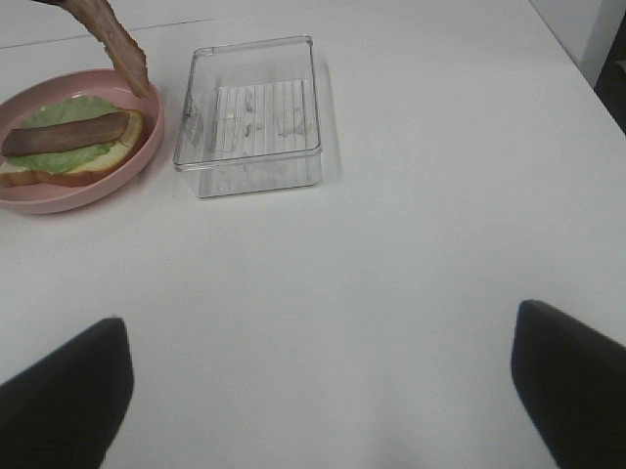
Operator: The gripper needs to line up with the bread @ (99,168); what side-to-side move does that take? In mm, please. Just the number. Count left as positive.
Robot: 198
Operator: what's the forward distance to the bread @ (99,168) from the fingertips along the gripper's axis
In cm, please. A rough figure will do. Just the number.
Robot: 36
